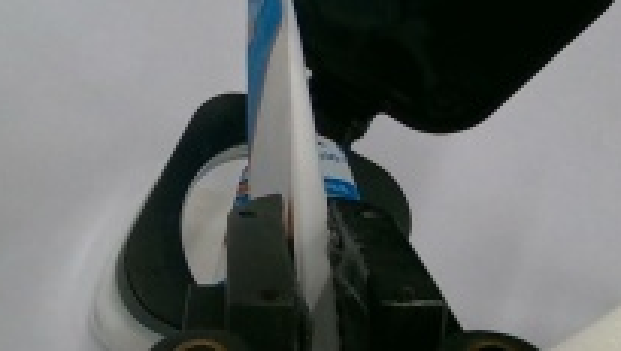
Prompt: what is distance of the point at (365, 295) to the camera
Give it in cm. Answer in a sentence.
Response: In this image, the depth of the point at (365, 295) is roughly 8.5 cm.

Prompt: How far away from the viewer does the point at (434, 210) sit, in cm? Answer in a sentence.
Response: The point at (434, 210) sits 31.4 cm from the camera.

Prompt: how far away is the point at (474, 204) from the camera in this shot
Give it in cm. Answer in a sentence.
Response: The point at (474, 204) has a depth from the camera of 32.5 cm.

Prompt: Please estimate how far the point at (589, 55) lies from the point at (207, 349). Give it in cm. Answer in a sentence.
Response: The point at (207, 349) lies at a distance from the point at (589, 55) of about 37.9 cm.

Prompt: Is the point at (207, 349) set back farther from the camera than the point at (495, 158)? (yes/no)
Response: No

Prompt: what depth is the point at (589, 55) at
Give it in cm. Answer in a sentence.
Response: Along the camera's viewing axis, the point at (589, 55) is 40.2 cm out.

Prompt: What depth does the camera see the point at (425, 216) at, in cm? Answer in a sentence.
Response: Relative to the camera, the point at (425, 216) sits at a depth of 31.0 cm.

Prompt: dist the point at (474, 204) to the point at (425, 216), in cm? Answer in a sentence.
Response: The distance from the point at (474, 204) to the point at (425, 216) is 3.0 cm.

